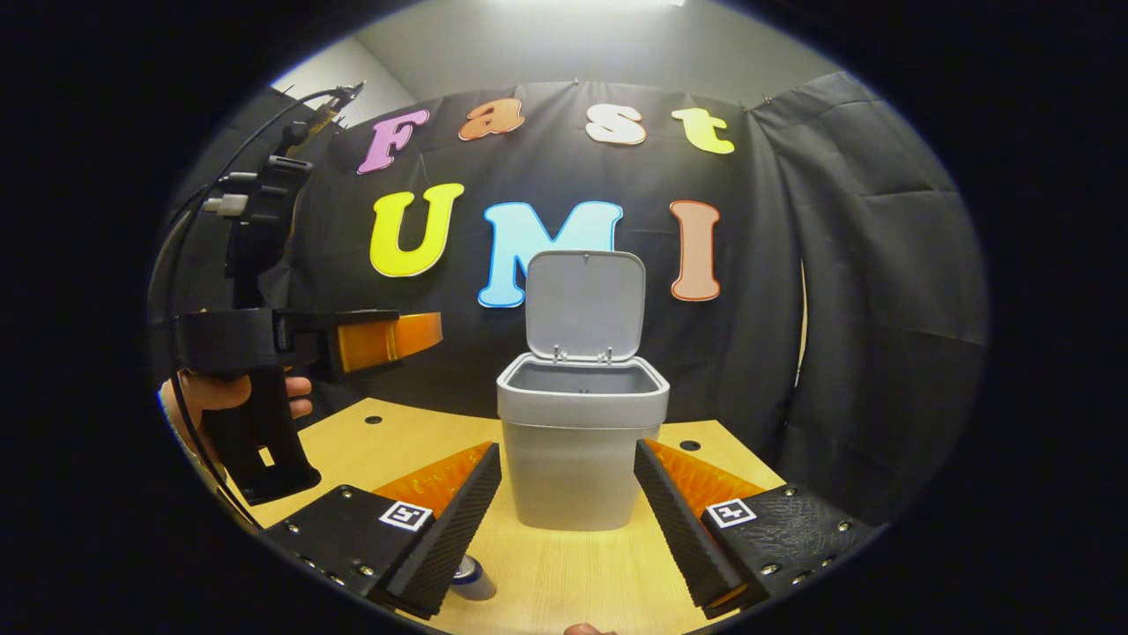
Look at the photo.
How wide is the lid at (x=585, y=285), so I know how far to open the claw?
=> The lid at (x=585, y=285) is roughly 19.1 centimeters across.
